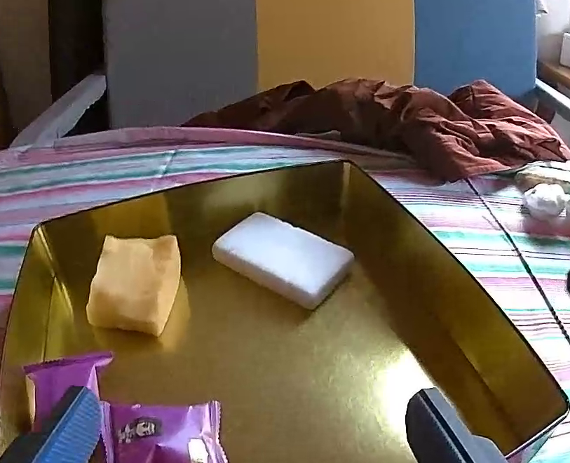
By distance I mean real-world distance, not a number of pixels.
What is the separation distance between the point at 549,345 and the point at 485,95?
616 millimetres

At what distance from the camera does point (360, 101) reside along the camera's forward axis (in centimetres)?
50.3

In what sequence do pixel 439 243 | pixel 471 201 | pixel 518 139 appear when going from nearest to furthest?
pixel 439 243 < pixel 471 201 < pixel 518 139

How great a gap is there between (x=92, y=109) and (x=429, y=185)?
87.4cm

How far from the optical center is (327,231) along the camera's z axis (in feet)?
1.24

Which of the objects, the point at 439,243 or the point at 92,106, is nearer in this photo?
the point at 439,243

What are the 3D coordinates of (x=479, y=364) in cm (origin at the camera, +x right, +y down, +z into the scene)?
(12.6, 8.1, 24.6)

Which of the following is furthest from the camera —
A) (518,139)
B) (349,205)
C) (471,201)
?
(518,139)

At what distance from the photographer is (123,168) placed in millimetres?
492

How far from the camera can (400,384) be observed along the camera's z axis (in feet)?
0.81

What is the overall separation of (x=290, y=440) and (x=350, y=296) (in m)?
0.12

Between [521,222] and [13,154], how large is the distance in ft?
2.26

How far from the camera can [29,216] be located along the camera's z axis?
0.41 meters

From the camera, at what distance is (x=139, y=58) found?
95.3 cm

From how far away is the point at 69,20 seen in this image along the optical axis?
94.9 centimetres

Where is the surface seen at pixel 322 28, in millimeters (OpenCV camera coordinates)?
(95, -477, 931)

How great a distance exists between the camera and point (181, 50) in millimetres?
948

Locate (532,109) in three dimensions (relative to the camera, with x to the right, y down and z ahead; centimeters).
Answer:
(68.3, -34.8, 101.5)

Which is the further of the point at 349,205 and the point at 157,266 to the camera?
the point at 349,205

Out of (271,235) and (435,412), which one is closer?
(435,412)

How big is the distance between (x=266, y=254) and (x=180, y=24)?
2.711 feet

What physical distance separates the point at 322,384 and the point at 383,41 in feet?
2.99

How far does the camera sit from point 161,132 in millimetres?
552
